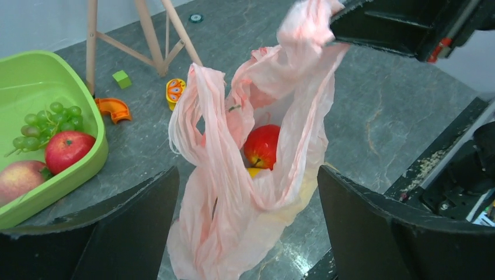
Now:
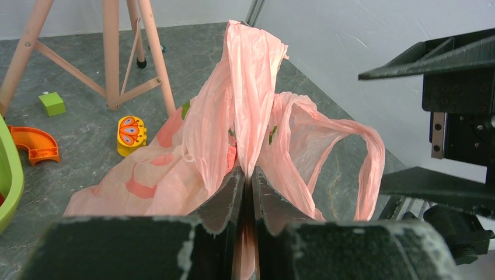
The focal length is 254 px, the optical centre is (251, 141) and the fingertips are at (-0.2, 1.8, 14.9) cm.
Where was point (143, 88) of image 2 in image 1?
[175, 52]
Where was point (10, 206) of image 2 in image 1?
[98, 145]
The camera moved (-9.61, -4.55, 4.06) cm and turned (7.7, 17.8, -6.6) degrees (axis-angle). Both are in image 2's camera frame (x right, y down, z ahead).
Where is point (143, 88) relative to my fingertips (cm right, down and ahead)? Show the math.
Match in image 1: (175, 52)
Lens distortion: small
Corrected for the turn = (175, 52) rotated by (-7.7, -17.8, 6.6) degrees = (93, 65)
Disparity in x = 93 - 143 = -50 px
Pixels from centre = 93 - 251 = -158 px
Depth = (focal length * move right - pixels from centre * move ahead) / disparity = (254 * (-9.61) - (-158) * 4.06) / (-50) = (-2440.94 - (-641.48)) / (-50) = -1799.46 / (-50) = 36.0 cm
Right of the camera = (x - centre x) * depth / focal length = (143 - 251) * 36.0 / 254 = -15.3 cm
Down from the camera = (y - centre y) * depth / focal length = (88 - 141) * 36.0 / 254 = -7.5 cm
Offset = (right, down, depth) - fingertips = (-15.3, -7.5, 36.0) - (-0.2, 1.8, 14.9) = (-15.1, -9.3, 21.1) cm
If I closed now, would that point be between the fingertips? no
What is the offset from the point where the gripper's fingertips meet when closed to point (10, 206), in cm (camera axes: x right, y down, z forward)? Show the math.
Match in image 1: (98, 145)
Lens distortion: small
Corrected for the turn = (98, 145) rotated by (-7.7, -17.8, 6.6) degrees = (-43, 157)
Disparity in x = -43 - 10 = -53 px
Pixels from centre = -43 - 251 = -294 px
Depth = (focal length * move right - pixels from centre * move ahead) / disparity = (254 * (-9.61) - (-294) * 4.06) / (-53) = (-2440.94 - (-1193.64)) / (-53) = -1247.3 / (-53) = 23.5 cm
Right of the camera: about -22.6 cm
Down from the camera: about 6.1 cm
Offset = (right, down, depth) - fingertips = (-22.6, 6.1, 23.5) - (-0.2, 1.8, 14.9) = (-22.4, 4.3, 8.6) cm
If I closed now, would that point be between the fingertips? no
